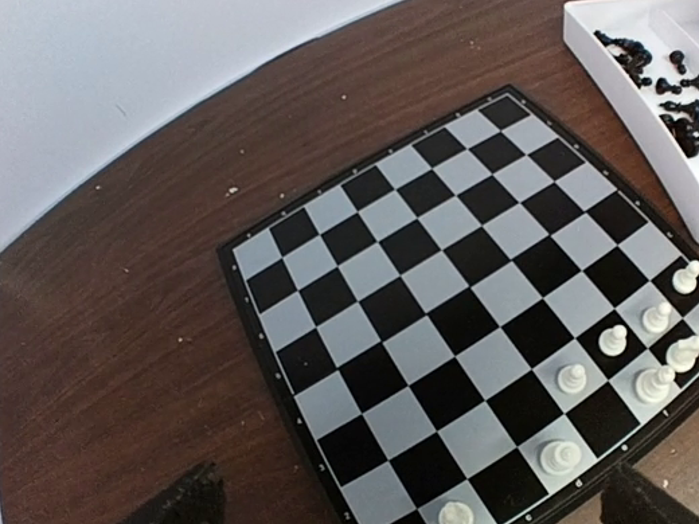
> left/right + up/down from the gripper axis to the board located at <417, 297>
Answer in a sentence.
The in-plane displacement from the gripper axis to the board located at <417, 297> amounts to 1 millimeter to the right and 49 millimeters down.
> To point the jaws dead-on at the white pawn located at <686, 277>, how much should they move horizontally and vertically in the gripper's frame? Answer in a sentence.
Move 164 millimeters to the right and 21 millimeters down.
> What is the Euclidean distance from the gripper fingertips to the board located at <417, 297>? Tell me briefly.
189 millimeters, roughly.
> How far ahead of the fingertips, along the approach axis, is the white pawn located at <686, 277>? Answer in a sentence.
I'd say 152 millimeters.
